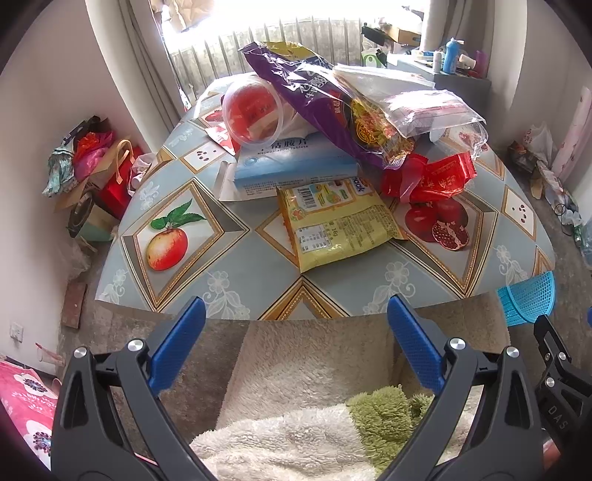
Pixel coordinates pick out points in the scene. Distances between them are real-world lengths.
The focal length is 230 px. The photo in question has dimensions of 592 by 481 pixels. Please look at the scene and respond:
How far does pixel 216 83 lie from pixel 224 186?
542mm

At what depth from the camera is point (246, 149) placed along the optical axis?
260 millimetres

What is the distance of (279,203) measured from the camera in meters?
0.238

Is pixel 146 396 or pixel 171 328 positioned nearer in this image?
pixel 146 396

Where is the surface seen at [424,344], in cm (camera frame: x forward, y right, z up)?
(7.0, 4.8, -4.1)

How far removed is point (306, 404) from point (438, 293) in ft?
0.491

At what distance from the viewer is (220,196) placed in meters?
0.262

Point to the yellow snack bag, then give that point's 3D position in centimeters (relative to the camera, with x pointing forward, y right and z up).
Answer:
(340,226), at (20.4, 3.9, 0.9)

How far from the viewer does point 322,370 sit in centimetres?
17.6

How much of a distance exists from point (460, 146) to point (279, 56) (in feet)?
0.963

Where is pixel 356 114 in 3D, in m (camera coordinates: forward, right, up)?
(0.193, 0.056, 0.117)

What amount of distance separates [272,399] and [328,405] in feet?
0.165

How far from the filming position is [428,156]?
260mm

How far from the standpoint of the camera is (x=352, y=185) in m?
0.225

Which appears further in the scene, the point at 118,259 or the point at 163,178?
the point at 163,178

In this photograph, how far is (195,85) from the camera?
1867mm

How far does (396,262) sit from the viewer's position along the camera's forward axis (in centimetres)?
18.9

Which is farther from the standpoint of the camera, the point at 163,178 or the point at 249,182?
the point at 163,178
